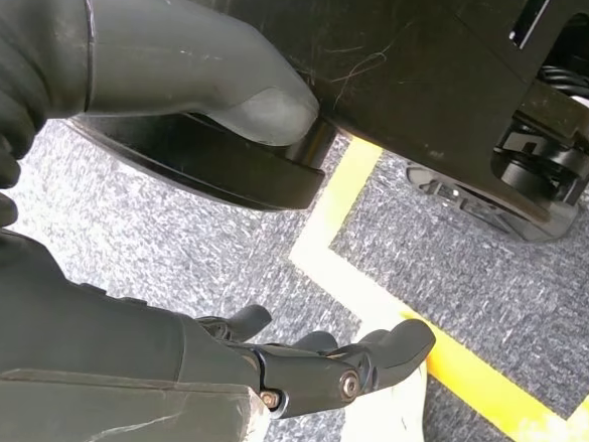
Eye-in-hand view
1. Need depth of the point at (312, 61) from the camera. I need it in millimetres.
The distance from the camera to the point at (312, 61) is 130mm.
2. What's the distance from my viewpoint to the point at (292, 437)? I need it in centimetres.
From the viewpoint of this photo, the point at (292, 437) is 75.3cm away.
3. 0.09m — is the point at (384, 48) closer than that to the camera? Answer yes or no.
no
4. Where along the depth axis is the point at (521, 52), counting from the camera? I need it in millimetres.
The point at (521, 52) is at a depth of 163mm.
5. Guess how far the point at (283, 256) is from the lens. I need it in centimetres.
The point at (283, 256) sits 83.0cm from the camera.
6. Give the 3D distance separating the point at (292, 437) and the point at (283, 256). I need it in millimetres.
A string stretched from the point at (292, 437) to the point at (283, 256) would measure 323mm.
